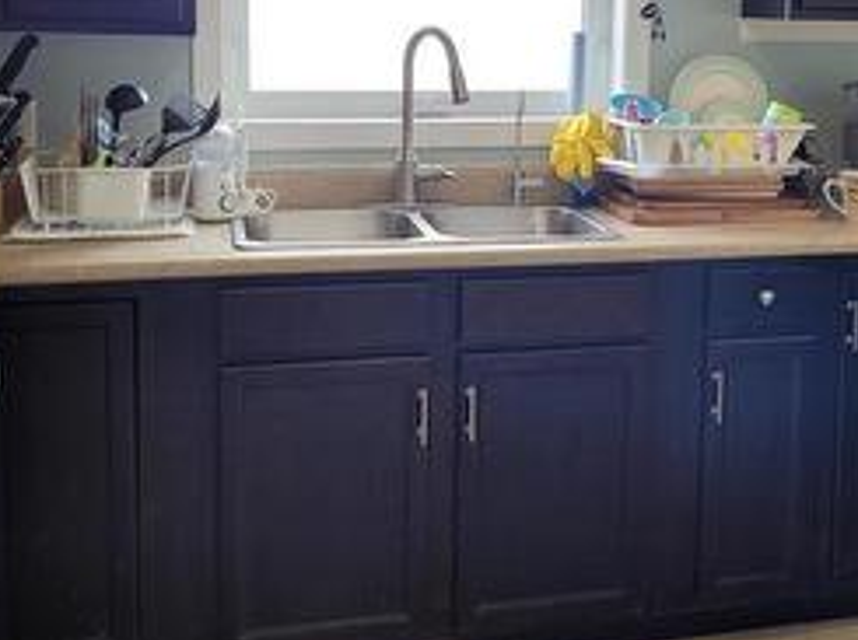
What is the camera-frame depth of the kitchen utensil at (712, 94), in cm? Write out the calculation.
Edge pixels: (669, 89), (767, 89)
Actual span parallel to the image plane ≈ 25.4 cm
Apparent span = 767 - 669 = 98 px
Focal length ≈ 1320 px
Distance = focal length * actual span / apparent span = 1320 * 25.4 / 98 = 342.1 cm
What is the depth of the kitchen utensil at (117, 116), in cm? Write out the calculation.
Edge pixels: (130, 82), (113, 163)
Actual span parallel to the image plane ≈ 17.3 cm
Apparent span = sqrt((130 - 113)^2 + (163 - 82)^2) = 83 px
Distance = focal length * actual span / apparent span = 1320 * 17.3 / 83 = 275.1 cm
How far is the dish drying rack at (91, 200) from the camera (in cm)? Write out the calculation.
Edge pixels: (22, 198), (189, 198)
Actual span parallel to the image plane ≈ 33.9 cm
Apparent span = 189 - 22 = 167 px
Distance = focal length * actual span / apparent span = 1320 * 33.9 / 167 = 268.0 cm
